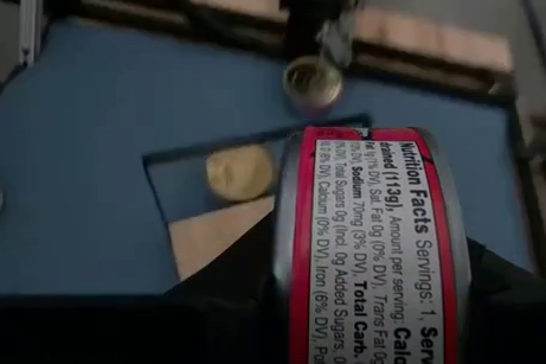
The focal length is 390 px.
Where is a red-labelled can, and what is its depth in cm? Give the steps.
Location: (371, 247)
Edges: (275, 245), (466, 245)
Span in pixels = 466 - 275 = 191 px
Physical span ≈ 3.5 cm
Distance = focal length · physical span / span in pixels = 390 · 3.5 / 191 = 7.1 cm
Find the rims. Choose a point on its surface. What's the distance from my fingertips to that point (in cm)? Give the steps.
Where the fingertips would meet: pixel (346, 218), depth ≈ 10.9 cm
Rims: pixel (287, 248), depth ≈ 7.1 cm
Forward = object depth - fingertip depth = 7.1 - 10.9 = -3.8 cm
Right of the fingertips ≈ -1.4 cm
Down from the fingertips ≈ -0.1 cm
Total distance = √(forward² + right² + down²) = √((-3.8)² + (-1.4)² + (-0.1)²) = 4.1 cm
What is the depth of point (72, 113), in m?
0.494
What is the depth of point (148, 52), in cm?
56.7
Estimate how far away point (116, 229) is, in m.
0.432
